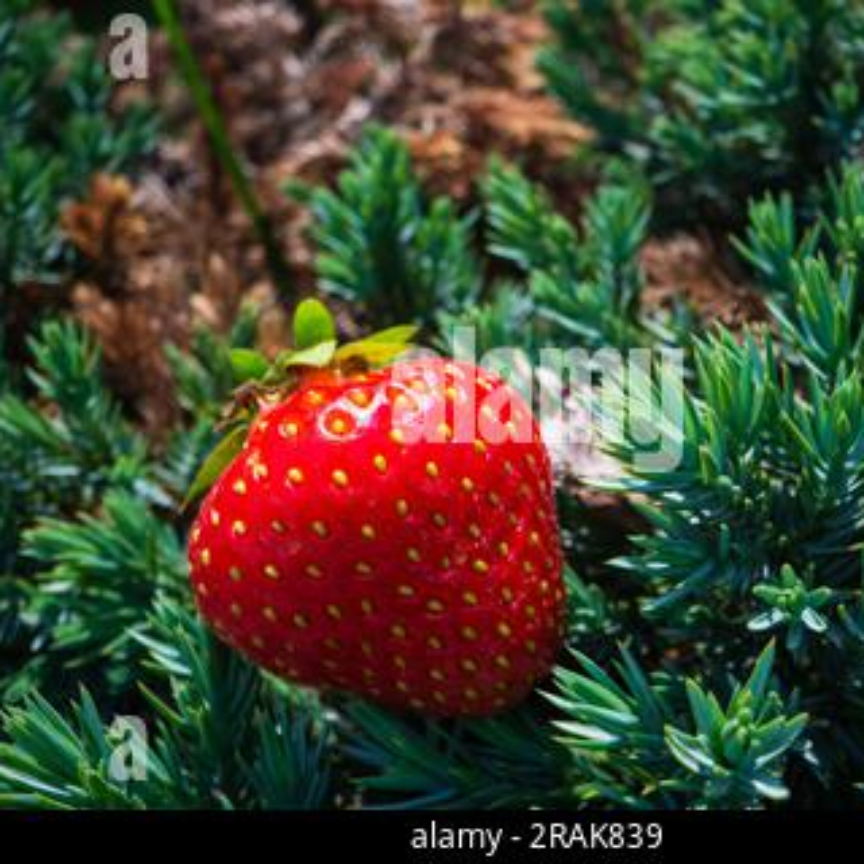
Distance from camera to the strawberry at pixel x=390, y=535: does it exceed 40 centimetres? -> no
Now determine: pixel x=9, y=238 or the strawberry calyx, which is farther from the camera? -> Pixel x=9, y=238 is further.
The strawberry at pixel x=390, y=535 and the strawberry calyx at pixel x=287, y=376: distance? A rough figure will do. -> 2 centimetres or so.
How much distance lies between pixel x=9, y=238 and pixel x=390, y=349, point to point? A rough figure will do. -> Best guess: 8 centimetres.
